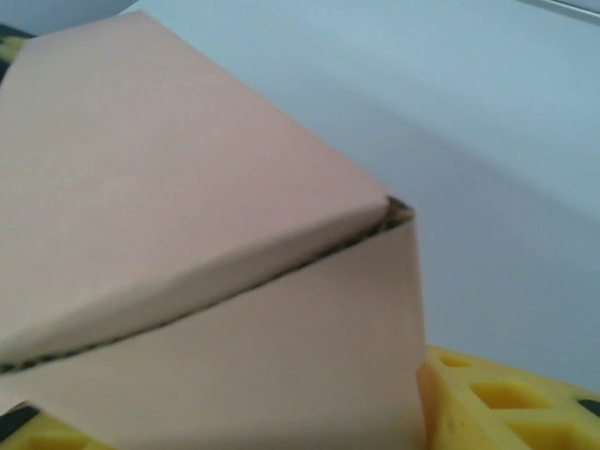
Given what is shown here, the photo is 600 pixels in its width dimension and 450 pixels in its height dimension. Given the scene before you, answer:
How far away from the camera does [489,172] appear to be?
300mm

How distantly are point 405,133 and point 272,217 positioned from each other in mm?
310

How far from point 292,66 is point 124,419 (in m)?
0.406

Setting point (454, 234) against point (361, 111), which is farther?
point (361, 111)

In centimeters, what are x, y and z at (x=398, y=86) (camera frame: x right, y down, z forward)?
(9.6, -13.6, 36.2)

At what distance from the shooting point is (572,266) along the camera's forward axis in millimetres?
254

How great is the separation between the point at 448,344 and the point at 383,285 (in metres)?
0.219

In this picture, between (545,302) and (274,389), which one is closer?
(274,389)

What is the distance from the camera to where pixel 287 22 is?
1.448 ft

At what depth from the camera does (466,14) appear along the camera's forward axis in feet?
1.301

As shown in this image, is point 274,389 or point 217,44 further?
point 217,44

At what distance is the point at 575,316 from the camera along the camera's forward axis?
0.783 ft

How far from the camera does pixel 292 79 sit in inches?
15.45

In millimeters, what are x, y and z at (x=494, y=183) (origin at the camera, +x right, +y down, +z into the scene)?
(155, -33, 294)

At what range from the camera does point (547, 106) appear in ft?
1.055

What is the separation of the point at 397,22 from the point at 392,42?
0.114ft

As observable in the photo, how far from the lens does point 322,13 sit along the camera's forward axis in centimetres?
43.9

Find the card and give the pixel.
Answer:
[188,169]
